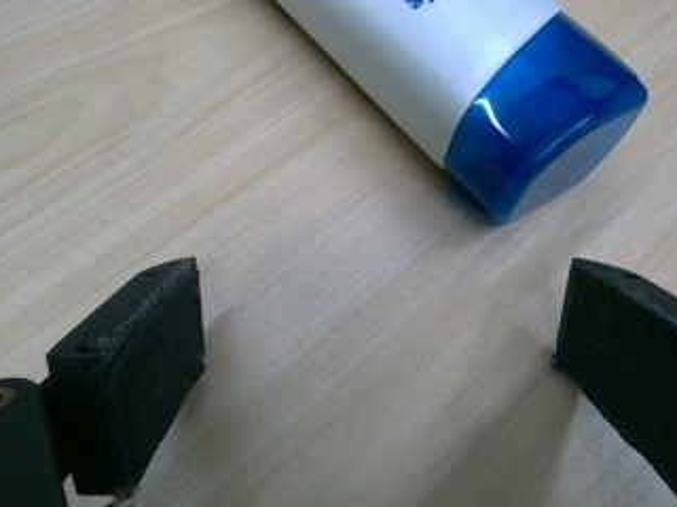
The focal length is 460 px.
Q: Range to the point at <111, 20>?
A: About 16.0 cm.
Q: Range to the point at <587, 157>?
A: About 10.8 cm.
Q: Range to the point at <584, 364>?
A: About 8.3 cm.
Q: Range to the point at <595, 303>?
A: About 8.0 cm.
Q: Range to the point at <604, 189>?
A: About 12.6 cm.
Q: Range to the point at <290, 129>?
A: About 13.6 cm.
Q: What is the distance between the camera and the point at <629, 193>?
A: About 12.6 cm.
